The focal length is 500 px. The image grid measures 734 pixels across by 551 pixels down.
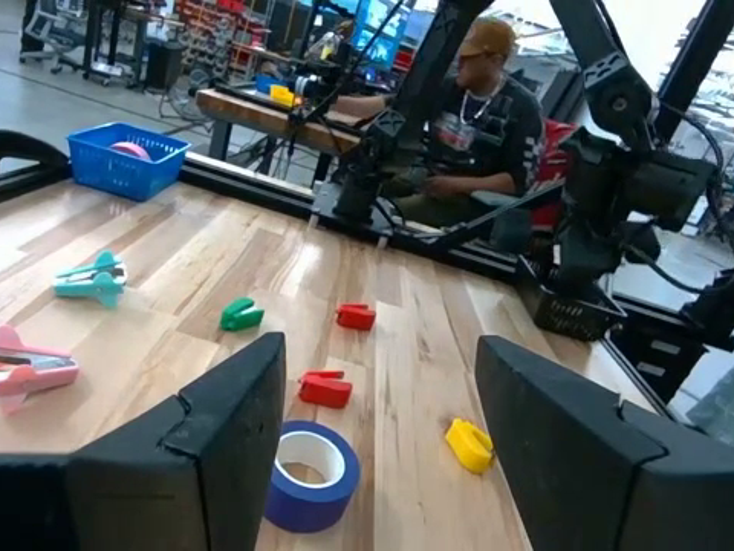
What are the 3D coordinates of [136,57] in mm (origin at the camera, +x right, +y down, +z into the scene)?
(-1911, -1809, 4006)

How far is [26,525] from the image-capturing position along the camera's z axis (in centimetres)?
3.4

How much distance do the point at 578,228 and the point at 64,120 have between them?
3674mm

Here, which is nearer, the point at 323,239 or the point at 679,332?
the point at 323,239

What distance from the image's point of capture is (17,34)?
4380mm

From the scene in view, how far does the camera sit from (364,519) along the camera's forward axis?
0.301 m

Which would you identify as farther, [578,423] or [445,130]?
[445,130]

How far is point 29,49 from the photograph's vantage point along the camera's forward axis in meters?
4.133

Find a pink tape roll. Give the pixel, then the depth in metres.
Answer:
[132, 149], 0.665 metres

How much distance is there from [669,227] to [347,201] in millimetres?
428

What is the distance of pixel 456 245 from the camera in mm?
825

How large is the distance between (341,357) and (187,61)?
403.1 cm

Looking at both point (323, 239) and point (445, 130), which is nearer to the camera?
point (323, 239)

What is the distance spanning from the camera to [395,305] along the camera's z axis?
0.610 m

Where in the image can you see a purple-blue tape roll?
(312,475)

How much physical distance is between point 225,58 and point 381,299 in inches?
134.32

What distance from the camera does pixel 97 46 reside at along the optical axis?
413.8 centimetres

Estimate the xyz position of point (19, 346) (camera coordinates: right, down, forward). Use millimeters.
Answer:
(-229, 47, 311)

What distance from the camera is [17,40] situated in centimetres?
433.4
